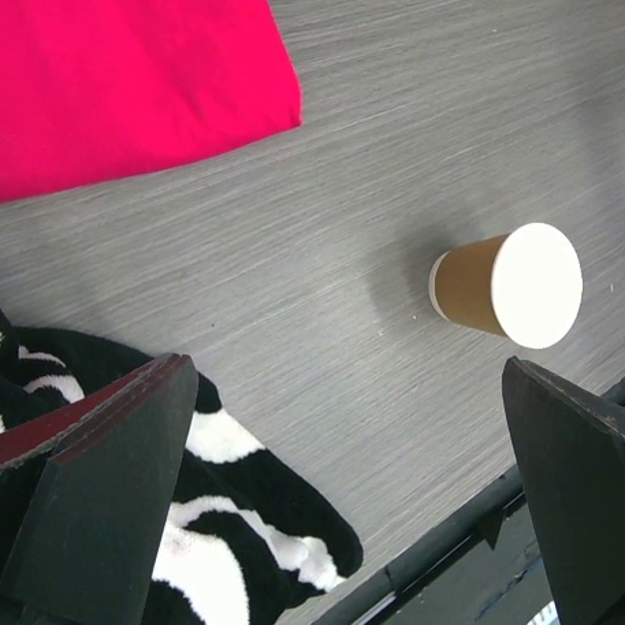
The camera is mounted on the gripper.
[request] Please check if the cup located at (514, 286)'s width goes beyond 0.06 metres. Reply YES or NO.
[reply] YES
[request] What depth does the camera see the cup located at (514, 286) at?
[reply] ~36.4 centimetres
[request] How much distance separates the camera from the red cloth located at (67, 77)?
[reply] ~29.5 centimetres
